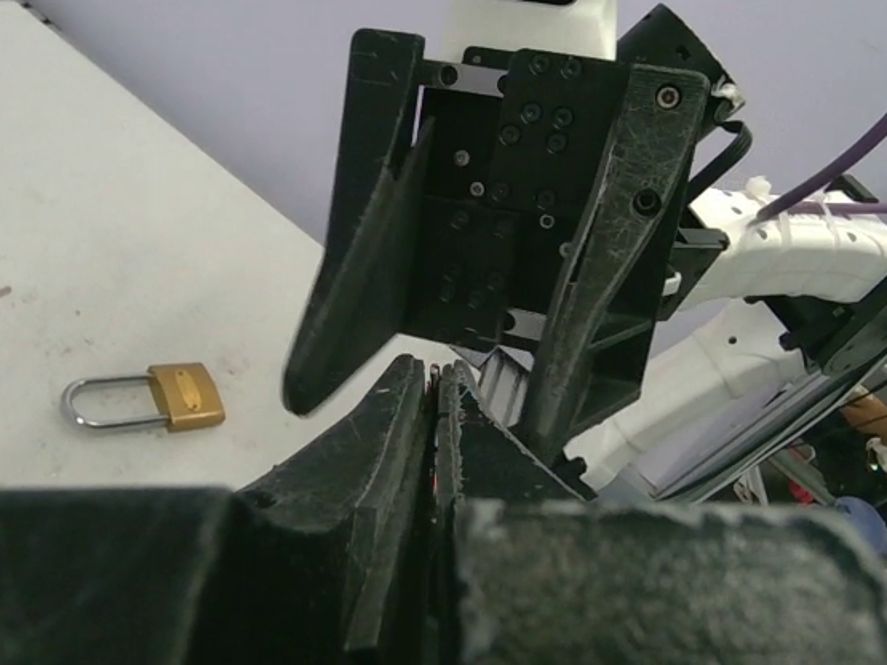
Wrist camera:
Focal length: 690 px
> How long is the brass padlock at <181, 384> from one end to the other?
11.2 centimeters
